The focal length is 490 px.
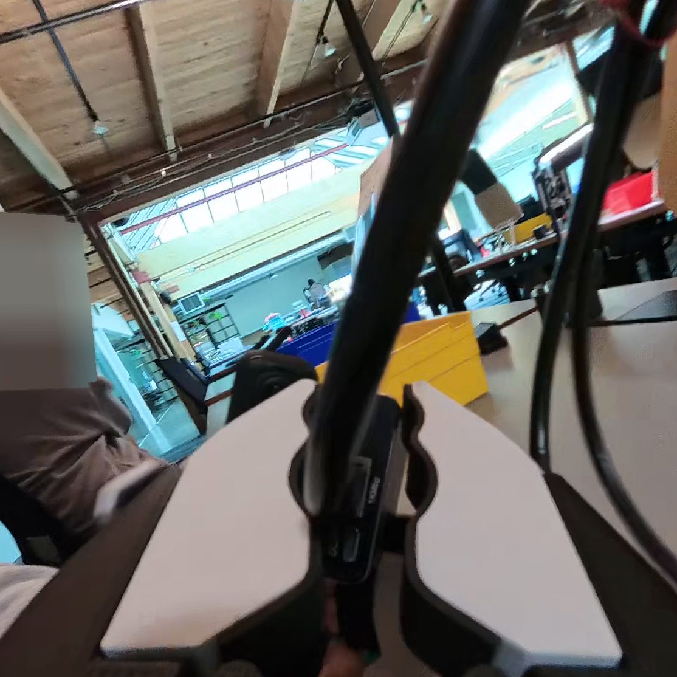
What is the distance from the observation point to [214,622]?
6.2 centimetres

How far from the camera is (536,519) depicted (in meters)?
0.08

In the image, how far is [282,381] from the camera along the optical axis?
26.4 centimetres

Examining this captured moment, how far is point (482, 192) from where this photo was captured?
2.93 metres

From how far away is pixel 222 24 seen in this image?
4.83 metres

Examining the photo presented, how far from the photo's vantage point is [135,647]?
59 millimetres

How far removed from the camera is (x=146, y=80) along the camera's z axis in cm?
506.6
